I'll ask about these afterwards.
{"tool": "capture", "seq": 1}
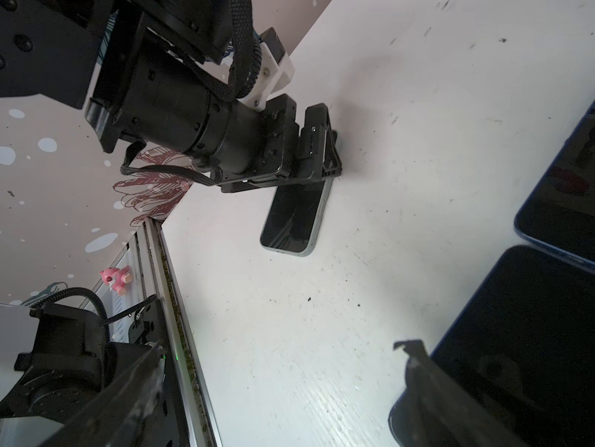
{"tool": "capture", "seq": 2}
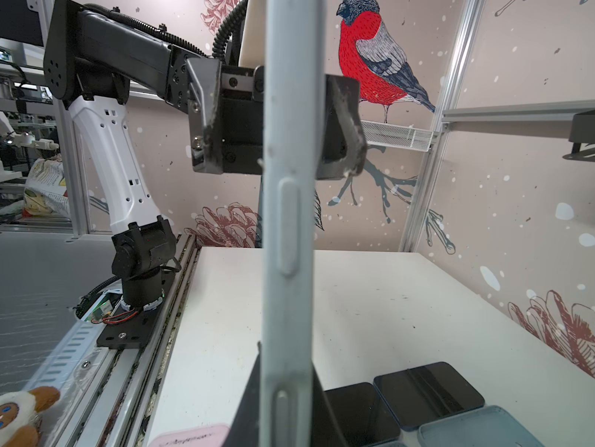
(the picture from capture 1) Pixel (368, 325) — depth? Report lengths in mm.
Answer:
211
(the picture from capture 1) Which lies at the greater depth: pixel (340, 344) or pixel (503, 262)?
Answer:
pixel (340, 344)
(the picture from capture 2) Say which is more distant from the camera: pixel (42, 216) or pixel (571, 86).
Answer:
pixel (42, 216)
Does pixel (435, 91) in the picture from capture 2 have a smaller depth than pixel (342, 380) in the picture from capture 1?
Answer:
No.
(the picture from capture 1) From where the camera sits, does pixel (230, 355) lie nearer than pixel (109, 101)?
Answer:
No.
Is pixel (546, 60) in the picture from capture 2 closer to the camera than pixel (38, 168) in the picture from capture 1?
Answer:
No.
